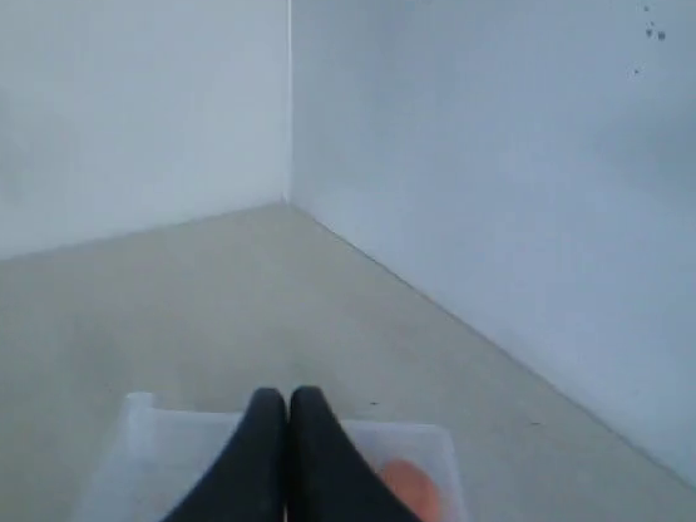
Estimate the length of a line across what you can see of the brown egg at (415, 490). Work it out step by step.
Actual size: about 5.0 cm
Edges: (387, 462), (441, 515)
Apparent size = sqrt((441 - 387)^2 + (515 - 462)^2) = 76 px
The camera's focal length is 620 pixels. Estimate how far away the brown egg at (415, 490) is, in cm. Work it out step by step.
Distance from the camera = focal length * actual size / apparent size = 620 * 5.0 / 76 = 40.8 cm
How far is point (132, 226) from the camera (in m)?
0.875
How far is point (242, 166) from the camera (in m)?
0.924
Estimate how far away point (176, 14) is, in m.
0.767
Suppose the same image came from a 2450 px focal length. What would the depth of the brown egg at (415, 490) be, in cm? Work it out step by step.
Distance from the camera = focal length * actual size / apparent size = 2450 * 5.0 / 76 = 161.2 cm
